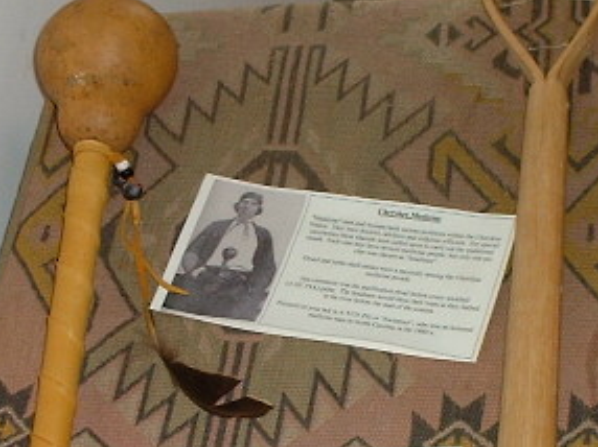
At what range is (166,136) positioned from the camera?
105 cm

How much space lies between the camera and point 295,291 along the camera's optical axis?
36.3 inches

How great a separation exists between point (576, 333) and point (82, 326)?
358mm

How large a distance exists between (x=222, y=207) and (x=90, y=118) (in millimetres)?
123

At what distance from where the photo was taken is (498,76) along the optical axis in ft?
3.30

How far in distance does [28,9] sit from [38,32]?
0.03 meters

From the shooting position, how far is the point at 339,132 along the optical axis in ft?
3.32

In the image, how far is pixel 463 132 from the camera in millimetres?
981

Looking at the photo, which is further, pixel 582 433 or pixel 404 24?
pixel 404 24

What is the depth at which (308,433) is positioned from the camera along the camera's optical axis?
853mm

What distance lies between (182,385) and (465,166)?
28 cm

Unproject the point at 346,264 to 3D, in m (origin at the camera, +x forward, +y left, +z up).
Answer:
(0.93, -0.04, -0.03)

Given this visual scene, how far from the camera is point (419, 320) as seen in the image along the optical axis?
88 cm

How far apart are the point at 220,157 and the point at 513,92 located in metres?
0.24

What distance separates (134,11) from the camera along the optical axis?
1.01m

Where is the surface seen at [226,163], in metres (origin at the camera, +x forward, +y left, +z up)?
(1.02, 0.06, 0.05)

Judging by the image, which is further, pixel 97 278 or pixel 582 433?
pixel 97 278

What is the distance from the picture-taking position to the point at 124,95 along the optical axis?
989 mm

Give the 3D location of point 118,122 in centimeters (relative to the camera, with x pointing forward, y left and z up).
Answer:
(99, 14, 8)

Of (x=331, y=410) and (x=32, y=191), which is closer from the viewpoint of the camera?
(x=331, y=410)

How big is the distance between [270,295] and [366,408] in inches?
5.0
